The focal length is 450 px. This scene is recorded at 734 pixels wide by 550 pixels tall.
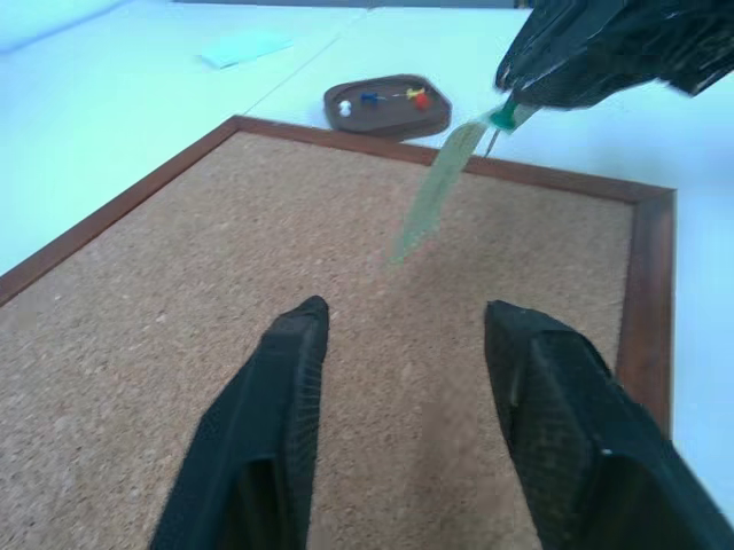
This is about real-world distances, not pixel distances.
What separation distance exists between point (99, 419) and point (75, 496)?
2.7 cm

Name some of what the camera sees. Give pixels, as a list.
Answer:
- green-headed pushpin (502, 114)

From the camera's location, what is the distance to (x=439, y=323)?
181 mm

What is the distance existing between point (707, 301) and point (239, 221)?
0.738 feet

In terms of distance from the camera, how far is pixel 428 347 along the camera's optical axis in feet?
0.57

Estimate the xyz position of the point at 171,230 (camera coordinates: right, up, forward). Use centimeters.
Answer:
(-10.4, 2.6, 23.8)

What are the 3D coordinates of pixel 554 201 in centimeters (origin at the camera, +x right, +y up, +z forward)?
(9.8, 4.1, 23.5)

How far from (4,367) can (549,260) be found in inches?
9.25

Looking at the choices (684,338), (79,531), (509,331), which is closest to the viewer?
(509,331)

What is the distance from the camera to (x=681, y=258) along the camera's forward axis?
0.21 m

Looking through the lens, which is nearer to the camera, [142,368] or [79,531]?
[79,531]

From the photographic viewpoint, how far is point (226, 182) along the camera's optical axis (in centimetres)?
27.0

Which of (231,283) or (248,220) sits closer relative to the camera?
(231,283)

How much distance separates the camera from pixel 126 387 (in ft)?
0.55

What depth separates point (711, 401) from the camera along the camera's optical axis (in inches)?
6.29

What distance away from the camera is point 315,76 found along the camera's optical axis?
1.382 feet

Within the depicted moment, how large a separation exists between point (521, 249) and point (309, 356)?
15.6 centimetres

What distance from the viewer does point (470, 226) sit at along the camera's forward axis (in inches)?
8.83
